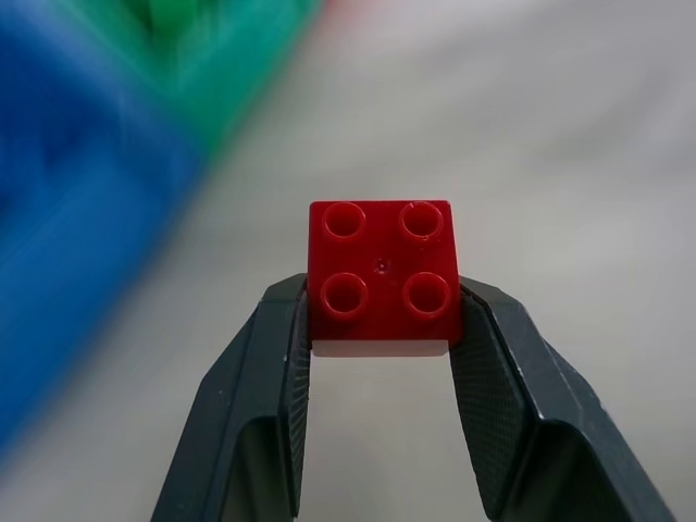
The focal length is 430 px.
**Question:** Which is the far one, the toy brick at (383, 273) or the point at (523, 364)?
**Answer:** The toy brick at (383, 273)

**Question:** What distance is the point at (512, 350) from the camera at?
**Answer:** 66 mm

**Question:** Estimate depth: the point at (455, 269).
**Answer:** 90 mm

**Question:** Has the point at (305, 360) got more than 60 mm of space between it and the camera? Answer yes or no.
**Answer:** Yes

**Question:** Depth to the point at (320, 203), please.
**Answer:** 97 mm

